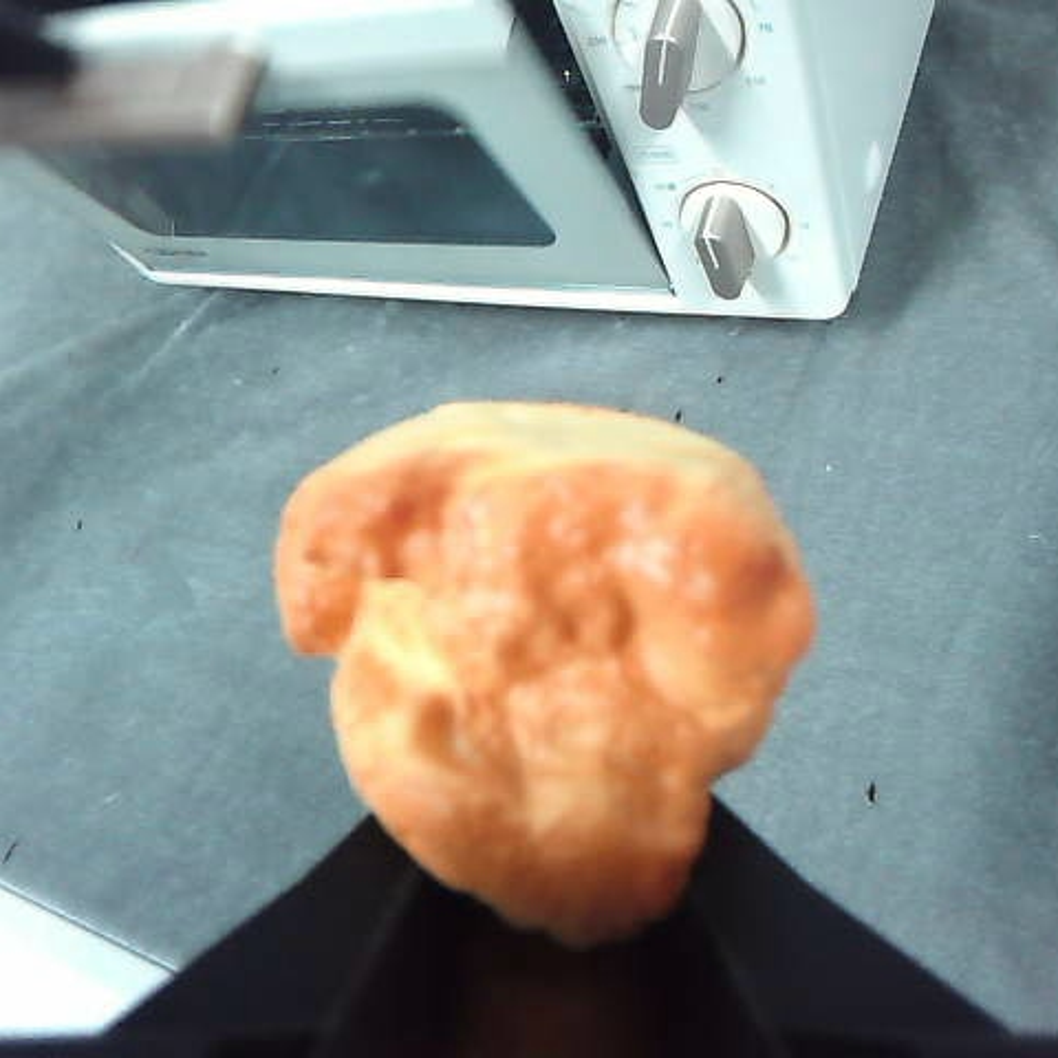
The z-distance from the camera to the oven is 11.5 inches.
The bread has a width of 1.8 inches.
